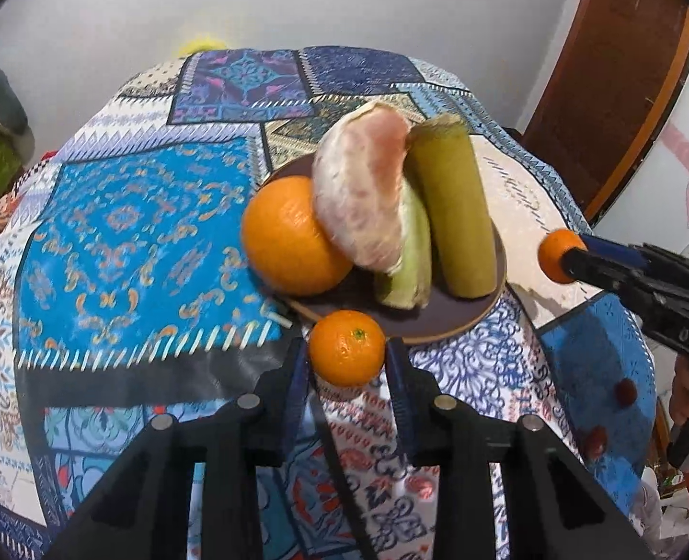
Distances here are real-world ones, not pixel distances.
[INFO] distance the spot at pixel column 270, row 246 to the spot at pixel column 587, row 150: 2.083 metres.
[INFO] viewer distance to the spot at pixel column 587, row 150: 1.249 metres.
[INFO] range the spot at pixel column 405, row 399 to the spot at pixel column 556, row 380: 0.174 metres.
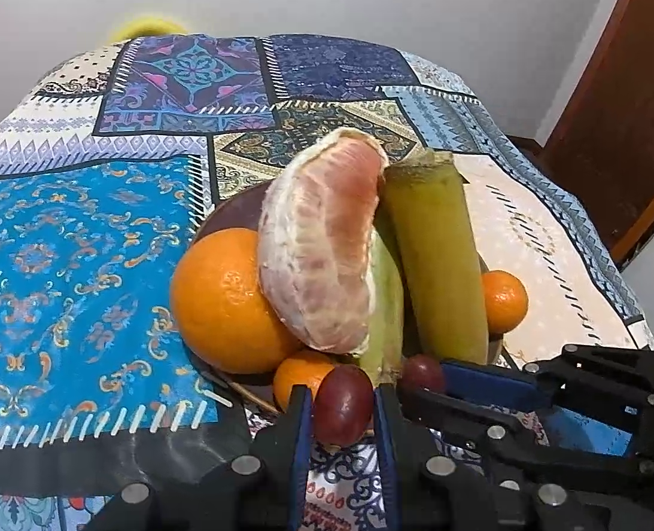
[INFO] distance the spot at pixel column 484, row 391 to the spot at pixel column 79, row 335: 0.212 metres.
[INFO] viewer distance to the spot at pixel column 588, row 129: 1.558 metres.
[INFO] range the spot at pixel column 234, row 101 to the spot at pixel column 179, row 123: 0.080 metres.
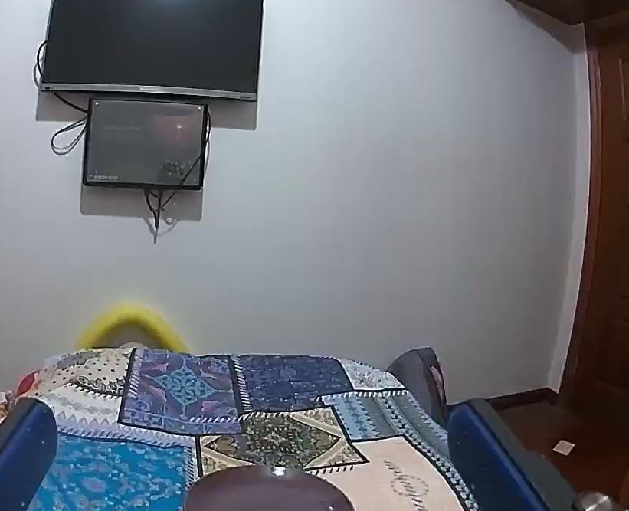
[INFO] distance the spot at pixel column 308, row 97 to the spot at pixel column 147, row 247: 0.777 metres.
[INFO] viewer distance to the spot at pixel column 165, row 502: 0.472 metres.
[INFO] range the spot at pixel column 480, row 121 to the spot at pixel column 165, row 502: 1.906 metres.
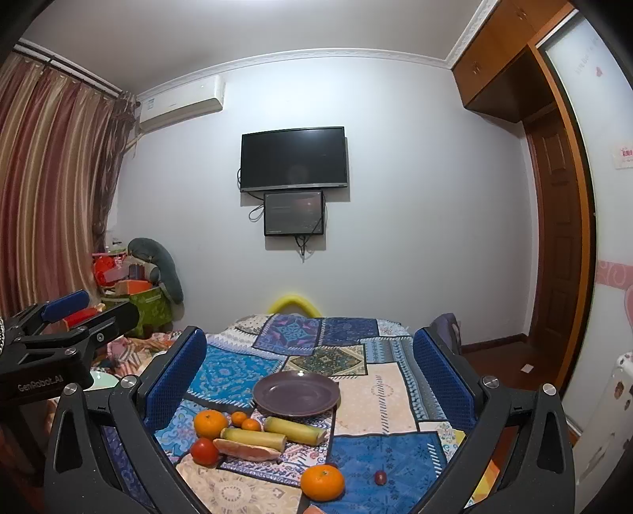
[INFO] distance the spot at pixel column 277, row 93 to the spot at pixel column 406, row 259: 1.570 metres.
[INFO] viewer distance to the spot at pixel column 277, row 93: 1.550 metres.
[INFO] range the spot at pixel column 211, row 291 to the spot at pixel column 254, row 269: 0.397 metres.
